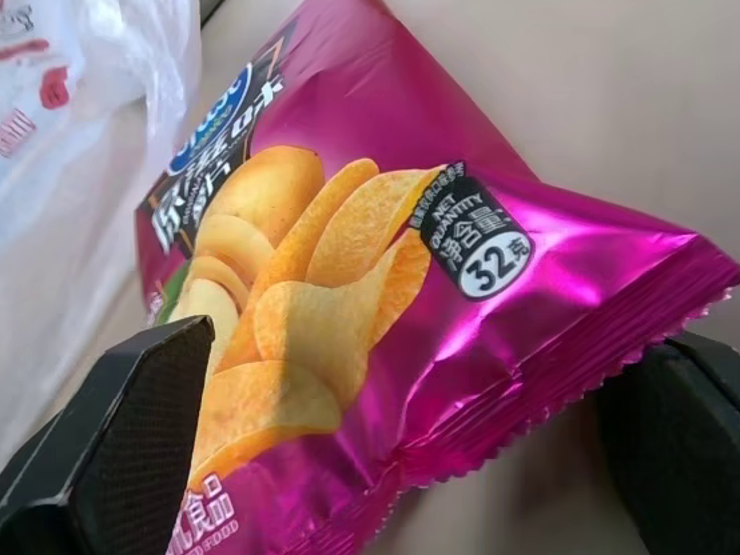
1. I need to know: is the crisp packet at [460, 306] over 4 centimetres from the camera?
yes
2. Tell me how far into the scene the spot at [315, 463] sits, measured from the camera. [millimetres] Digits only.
91
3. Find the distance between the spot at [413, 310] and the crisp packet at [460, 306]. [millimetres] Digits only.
9
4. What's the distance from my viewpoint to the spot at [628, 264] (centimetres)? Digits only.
6.7
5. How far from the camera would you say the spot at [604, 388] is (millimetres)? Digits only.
81
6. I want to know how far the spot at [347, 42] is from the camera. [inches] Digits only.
5.3
